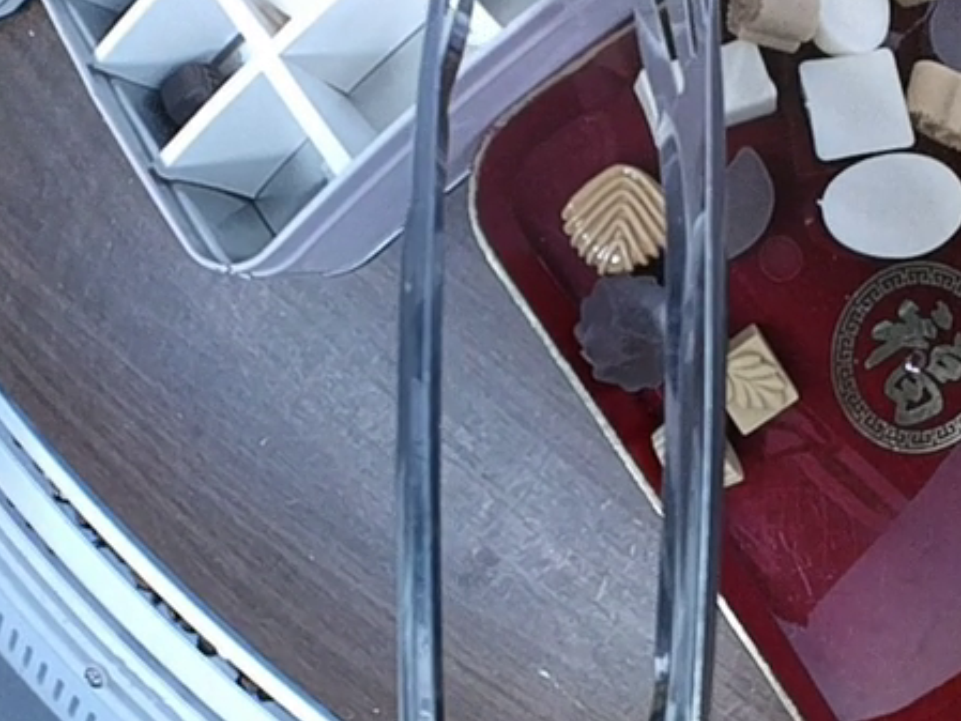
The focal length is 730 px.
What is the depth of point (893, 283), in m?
0.186
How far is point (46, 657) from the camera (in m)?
0.266
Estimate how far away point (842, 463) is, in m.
0.195
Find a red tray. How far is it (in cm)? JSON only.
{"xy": [917, 600], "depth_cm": 19.7}
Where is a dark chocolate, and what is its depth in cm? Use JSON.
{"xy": [621, 326], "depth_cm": 18.4}
